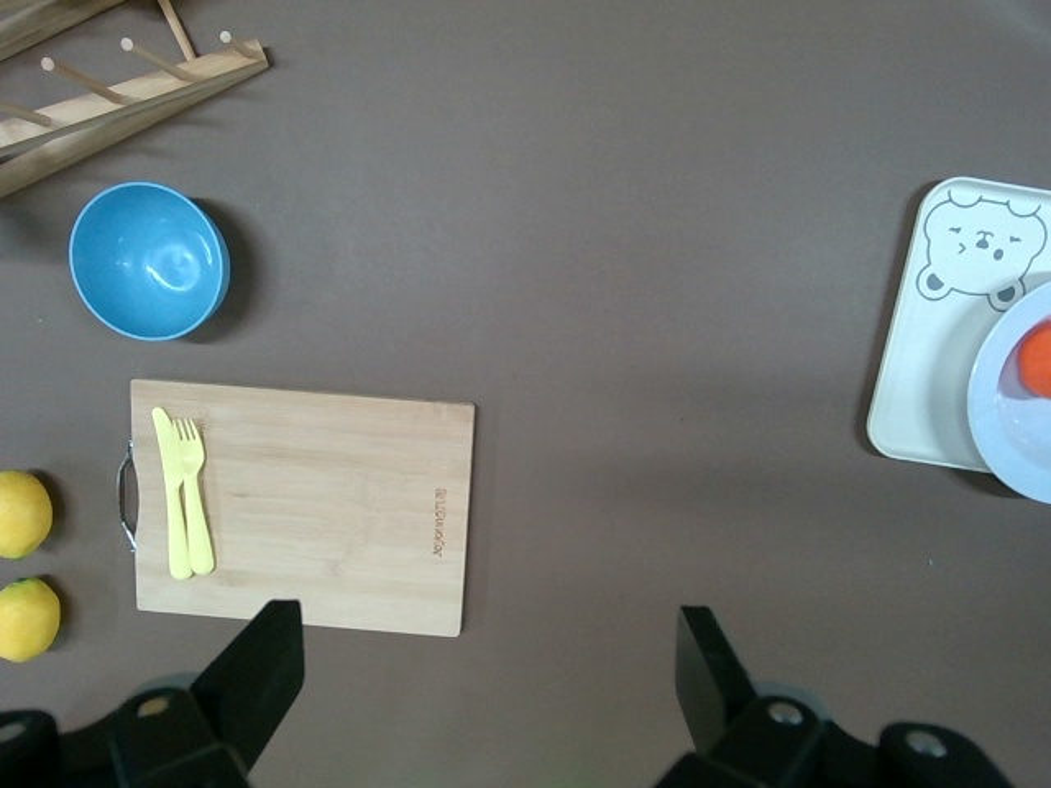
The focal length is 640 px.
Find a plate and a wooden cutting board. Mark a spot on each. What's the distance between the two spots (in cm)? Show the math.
Plate: at (1009, 419), depth ≈ 61.3 cm
Wooden cutting board: at (337, 493), depth ≈ 61.7 cm
Gap in the image plane ≈ 65.7 cm
Depth gap = 61.7 − 61.3 = 0.4 cm
Total distance = √(gap in the image plane² + depth gap²) = √(65.7² + 0.4²) = 65.7 cm
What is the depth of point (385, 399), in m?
0.603
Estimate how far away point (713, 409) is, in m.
0.617
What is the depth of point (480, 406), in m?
0.615
